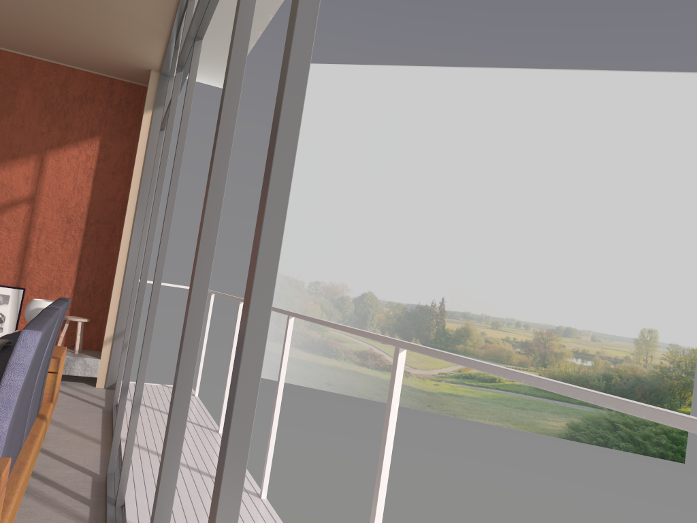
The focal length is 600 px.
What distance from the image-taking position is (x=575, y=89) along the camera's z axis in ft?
69.5

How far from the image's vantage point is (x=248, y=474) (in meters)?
3.59

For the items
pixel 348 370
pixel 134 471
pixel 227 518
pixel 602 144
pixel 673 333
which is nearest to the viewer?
pixel 227 518

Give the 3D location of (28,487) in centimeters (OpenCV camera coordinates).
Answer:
(-164, 116, 309)

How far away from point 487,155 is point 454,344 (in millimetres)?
6904

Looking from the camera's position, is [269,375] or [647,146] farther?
[269,375]

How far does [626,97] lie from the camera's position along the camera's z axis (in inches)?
813

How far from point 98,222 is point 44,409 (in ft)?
10.7

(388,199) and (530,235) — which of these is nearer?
(530,235)

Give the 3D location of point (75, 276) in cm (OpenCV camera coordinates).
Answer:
(-283, 15, 626)

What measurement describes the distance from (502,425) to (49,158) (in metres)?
18.1

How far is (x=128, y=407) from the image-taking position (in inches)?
191

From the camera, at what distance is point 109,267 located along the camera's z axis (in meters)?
6.39

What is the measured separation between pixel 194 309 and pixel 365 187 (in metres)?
22.0

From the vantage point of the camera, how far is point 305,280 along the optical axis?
23476 millimetres

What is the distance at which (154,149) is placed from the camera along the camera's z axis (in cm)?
598

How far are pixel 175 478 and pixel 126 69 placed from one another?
5661 mm

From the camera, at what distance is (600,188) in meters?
20.6

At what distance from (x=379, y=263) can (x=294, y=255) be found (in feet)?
11.4

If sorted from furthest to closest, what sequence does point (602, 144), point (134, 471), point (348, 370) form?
point (348, 370), point (602, 144), point (134, 471)

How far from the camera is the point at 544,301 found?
20753 millimetres

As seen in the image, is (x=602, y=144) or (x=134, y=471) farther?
(x=602, y=144)

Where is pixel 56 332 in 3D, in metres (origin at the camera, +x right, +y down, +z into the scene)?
(-1.57, 0.38, 3.24)
